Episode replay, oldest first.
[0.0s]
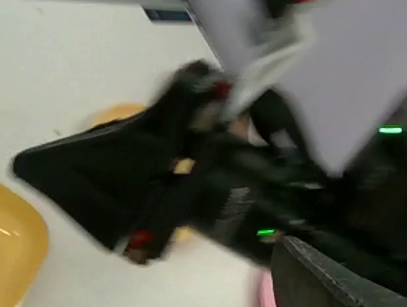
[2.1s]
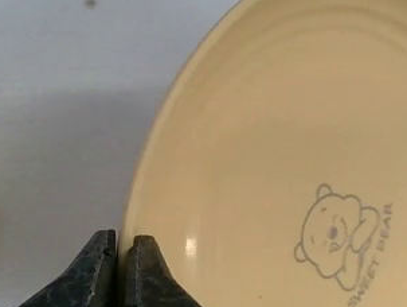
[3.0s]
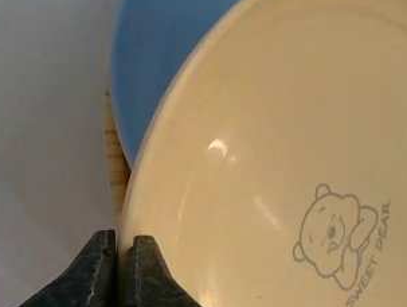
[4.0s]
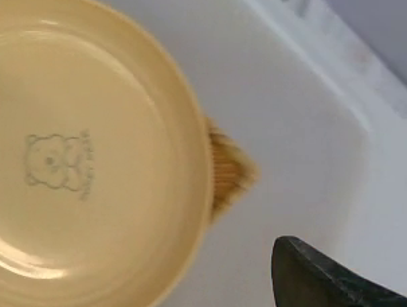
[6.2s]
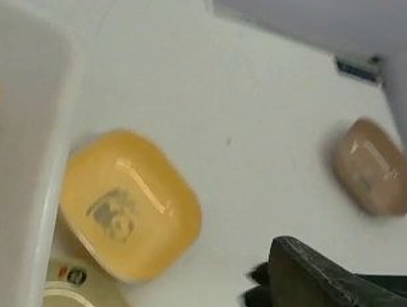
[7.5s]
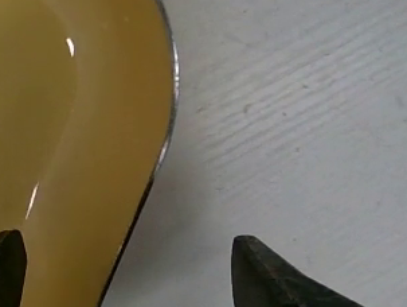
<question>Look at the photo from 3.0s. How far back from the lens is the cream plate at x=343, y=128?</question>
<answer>Approx. 19.5 centimetres.</answer>
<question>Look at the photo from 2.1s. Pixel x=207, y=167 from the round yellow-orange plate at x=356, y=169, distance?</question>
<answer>Approx. 6.6 centimetres.</answer>
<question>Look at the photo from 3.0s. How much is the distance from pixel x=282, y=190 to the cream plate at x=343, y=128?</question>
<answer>Approx. 3.3 centimetres.</answer>
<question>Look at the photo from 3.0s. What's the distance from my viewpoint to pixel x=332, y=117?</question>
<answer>Approx. 19.2 centimetres.</answer>
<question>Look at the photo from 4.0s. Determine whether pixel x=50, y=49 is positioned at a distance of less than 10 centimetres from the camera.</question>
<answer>No.</answer>
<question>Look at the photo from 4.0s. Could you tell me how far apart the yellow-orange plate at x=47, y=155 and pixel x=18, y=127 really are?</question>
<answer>Approx. 2.3 centimetres.</answer>
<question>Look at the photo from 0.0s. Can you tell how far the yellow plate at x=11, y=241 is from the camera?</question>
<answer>Approx. 51.7 centimetres.</answer>
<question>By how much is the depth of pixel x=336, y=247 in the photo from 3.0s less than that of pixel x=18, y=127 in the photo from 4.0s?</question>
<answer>8.2 centimetres.</answer>
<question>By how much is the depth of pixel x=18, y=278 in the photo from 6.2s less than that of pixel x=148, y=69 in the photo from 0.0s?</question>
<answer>48.8 centimetres.</answer>
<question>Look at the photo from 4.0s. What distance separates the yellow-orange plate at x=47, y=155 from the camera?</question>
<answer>Approx. 28.9 centimetres.</answer>
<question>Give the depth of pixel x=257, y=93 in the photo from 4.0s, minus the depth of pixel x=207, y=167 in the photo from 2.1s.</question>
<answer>16.7 centimetres.</answer>
